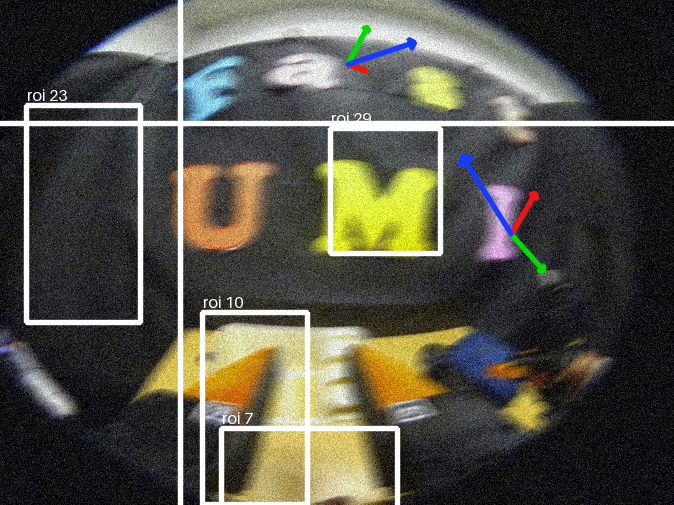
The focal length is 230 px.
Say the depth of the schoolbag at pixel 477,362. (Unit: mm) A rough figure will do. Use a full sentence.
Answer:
The estimated depth of the schoolbag at pixel 477,362 from the camera is 436 mm.
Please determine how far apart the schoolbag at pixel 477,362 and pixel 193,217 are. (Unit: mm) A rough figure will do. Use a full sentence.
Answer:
The 3D distance between the schoolbag at pixel 477,362 and pixel 193,217 comes to 924 mm.
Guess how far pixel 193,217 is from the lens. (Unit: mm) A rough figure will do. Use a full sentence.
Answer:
Relative to the camera, pixel 193,217 sits at a depth of 548 mm.
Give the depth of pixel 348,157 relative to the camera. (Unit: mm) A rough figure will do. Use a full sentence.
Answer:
From where the picture was taken, pixel 348,157 is about 578 mm away.
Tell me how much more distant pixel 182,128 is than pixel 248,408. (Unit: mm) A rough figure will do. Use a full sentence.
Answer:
The range offset of pixel 182,128 beyond pixel 248,408 is 414 mm.
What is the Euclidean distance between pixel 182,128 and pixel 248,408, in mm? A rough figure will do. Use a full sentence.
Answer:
Measured in 3D, the distance from pixel 182,128 to pixel 248,408 is 819 mm.
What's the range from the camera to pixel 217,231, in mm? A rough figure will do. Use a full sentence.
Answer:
Measured from the camera, pixel 217,231 is 569 mm away.
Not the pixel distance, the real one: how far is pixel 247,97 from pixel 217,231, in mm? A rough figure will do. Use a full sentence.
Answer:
The distance from pixel 247,97 to pixel 217,231 is 505 mm.
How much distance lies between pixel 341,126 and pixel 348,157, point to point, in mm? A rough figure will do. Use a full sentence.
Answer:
The distance of pixel 341,126 from pixel 348,157 is about 116 mm.
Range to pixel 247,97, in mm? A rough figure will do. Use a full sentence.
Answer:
Pixel 247,97 sits 495 mm from the camera.
